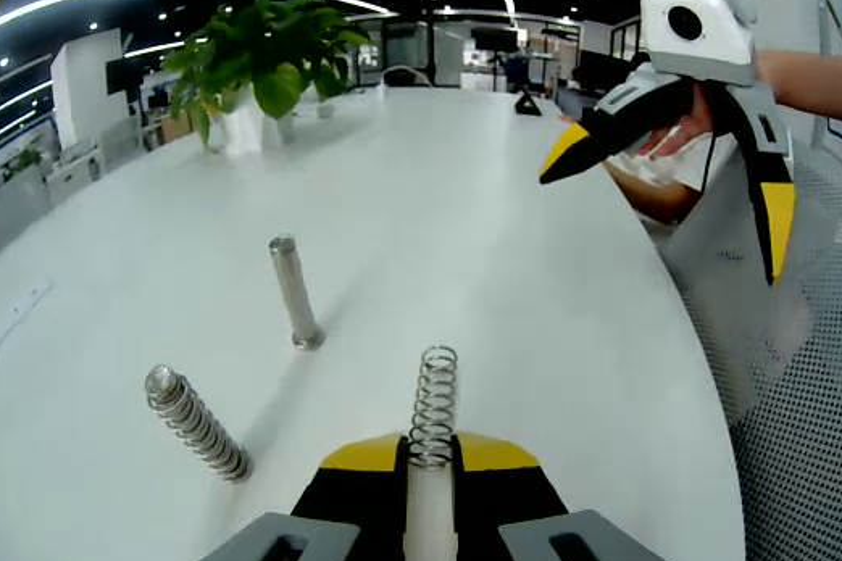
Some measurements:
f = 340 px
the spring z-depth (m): 0.14
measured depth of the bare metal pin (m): 0.15
